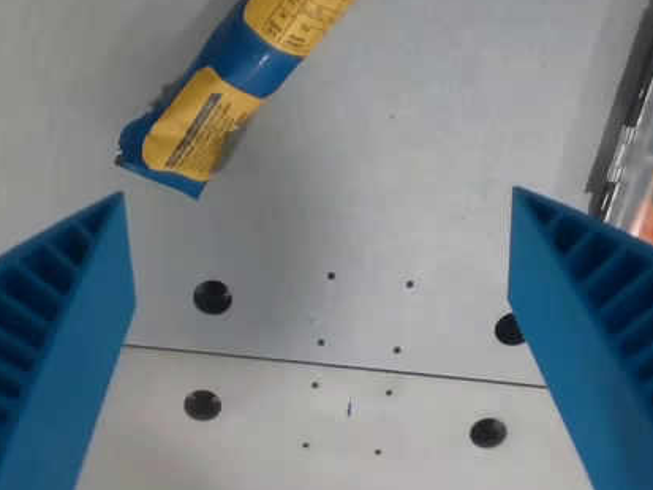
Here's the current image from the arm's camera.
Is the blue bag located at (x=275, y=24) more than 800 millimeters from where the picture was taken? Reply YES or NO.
NO.

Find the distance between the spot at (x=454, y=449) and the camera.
About 487 millimeters.

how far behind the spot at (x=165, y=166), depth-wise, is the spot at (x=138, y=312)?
About 69 millimeters.

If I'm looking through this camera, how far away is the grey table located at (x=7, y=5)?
About 375 millimeters.

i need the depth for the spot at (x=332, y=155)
About 410 millimeters.

